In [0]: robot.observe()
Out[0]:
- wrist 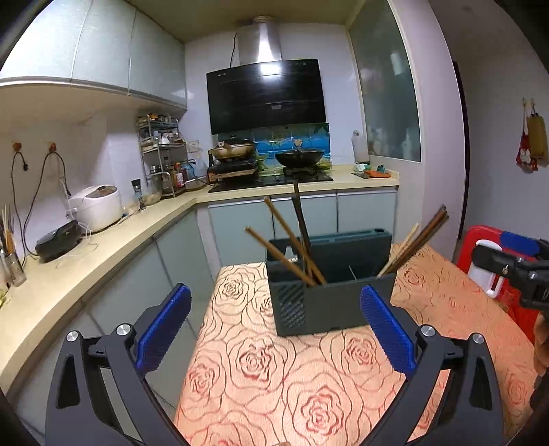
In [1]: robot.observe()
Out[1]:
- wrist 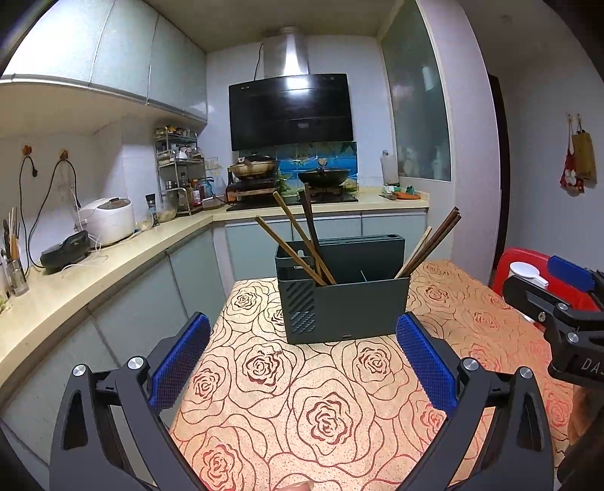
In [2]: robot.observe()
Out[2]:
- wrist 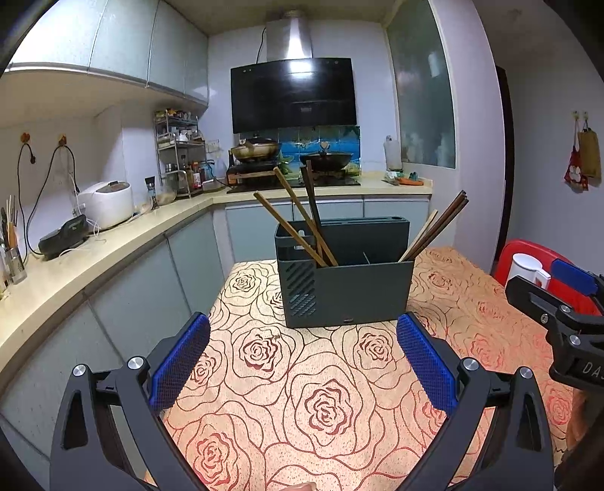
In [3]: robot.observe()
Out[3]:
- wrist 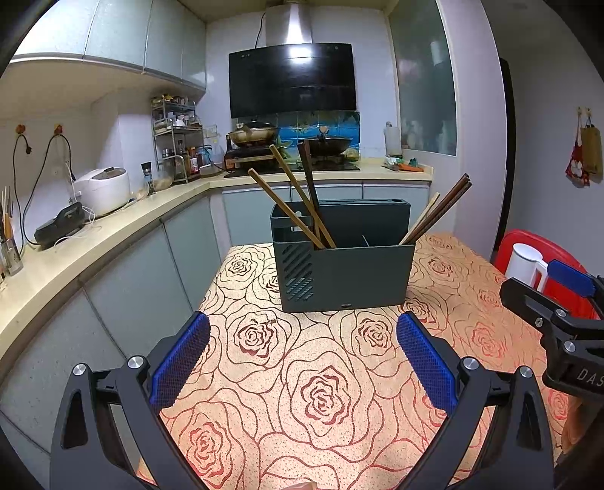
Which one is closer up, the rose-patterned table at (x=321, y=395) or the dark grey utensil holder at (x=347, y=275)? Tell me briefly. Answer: The rose-patterned table, it seems.
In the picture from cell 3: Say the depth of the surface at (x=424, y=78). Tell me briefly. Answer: Somewhere near 89.3cm.
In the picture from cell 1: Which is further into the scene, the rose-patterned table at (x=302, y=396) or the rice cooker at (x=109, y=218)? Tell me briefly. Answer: The rice cooker is more distant.
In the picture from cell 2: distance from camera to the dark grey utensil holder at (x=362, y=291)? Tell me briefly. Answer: That's 34.3cm.
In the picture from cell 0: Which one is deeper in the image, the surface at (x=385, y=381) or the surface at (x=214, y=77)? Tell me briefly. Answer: The farther one is the surface at (x=214, y=77).
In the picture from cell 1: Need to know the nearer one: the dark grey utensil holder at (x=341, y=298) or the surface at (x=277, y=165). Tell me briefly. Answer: It's the dark grey utensil holder at (x=341, y=298).
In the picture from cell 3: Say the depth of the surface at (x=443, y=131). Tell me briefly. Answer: Roughly 86.7cm from the viewpoint.
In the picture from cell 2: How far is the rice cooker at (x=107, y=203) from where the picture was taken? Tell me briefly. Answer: 72.3cm, roughly.
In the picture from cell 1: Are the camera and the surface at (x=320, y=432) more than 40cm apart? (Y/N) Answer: N.
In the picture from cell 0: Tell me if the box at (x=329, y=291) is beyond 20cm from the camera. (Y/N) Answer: Y.
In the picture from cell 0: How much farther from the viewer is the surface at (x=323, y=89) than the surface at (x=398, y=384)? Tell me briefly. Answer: Looks like 115.7cm.
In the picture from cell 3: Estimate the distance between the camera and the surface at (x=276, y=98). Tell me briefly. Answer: Estimated at 129.2cm.
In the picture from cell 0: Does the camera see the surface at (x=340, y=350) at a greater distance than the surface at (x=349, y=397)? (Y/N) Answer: Y.
